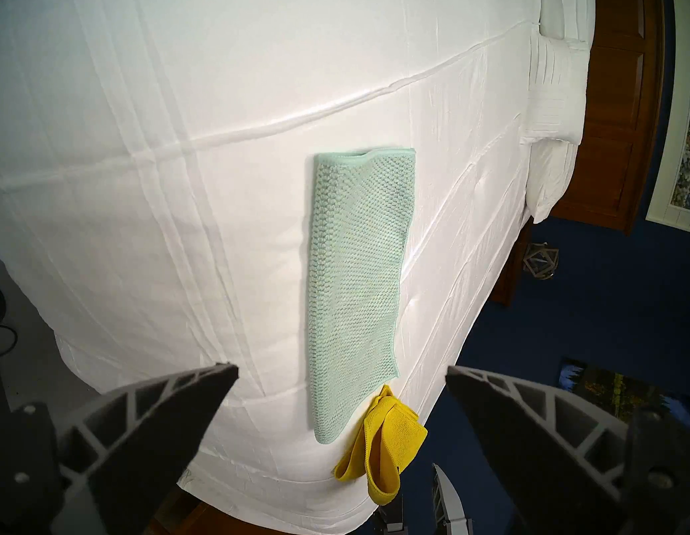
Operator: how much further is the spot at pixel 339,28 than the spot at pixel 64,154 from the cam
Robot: Roughly 65 mm.
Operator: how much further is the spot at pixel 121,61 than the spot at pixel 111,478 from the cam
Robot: Roughly 69 mm.
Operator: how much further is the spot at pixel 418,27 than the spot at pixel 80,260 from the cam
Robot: Roughly 106 mm.
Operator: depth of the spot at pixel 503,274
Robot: The spot at pixel 503,274 sits about 2029 mm away.
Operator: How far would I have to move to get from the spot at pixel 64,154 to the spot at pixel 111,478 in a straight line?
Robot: Roughly 165 mm in a straight line.
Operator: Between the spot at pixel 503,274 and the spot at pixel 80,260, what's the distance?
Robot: That's roughly 2192 mm.
